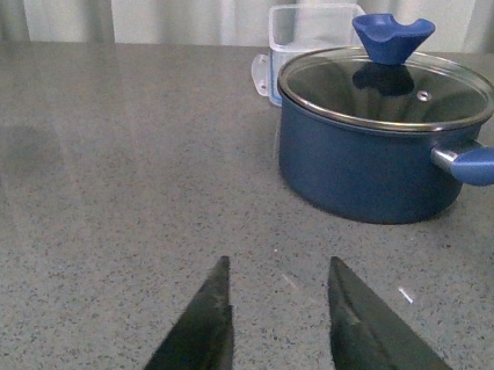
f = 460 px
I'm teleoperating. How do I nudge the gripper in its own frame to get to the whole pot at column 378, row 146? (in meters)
0.094 right / 0.081 down / 0.209 forward
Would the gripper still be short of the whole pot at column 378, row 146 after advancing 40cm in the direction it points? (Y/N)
N
